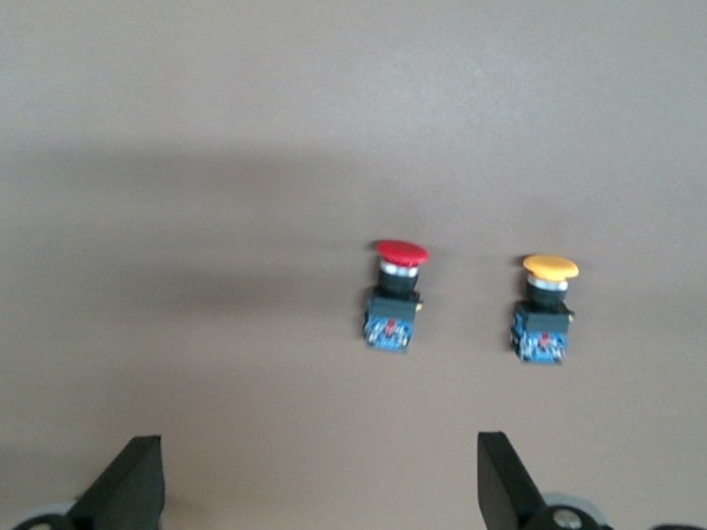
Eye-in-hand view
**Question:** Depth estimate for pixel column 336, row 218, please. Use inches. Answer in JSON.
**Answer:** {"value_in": 15.6}

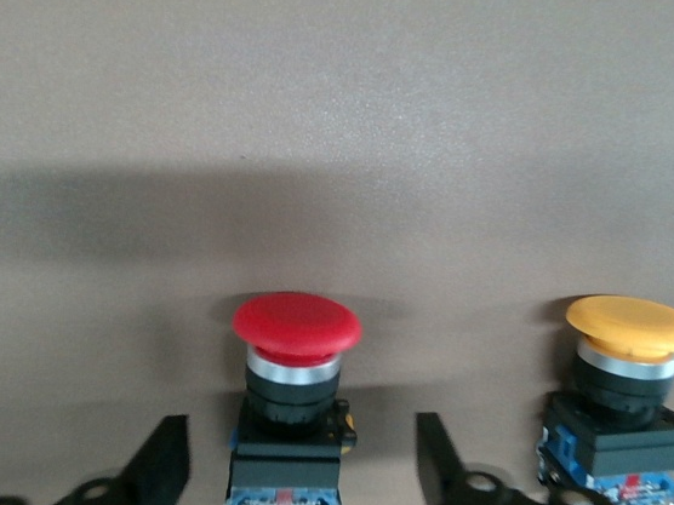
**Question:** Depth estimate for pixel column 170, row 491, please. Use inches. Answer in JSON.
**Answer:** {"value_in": 5.3}

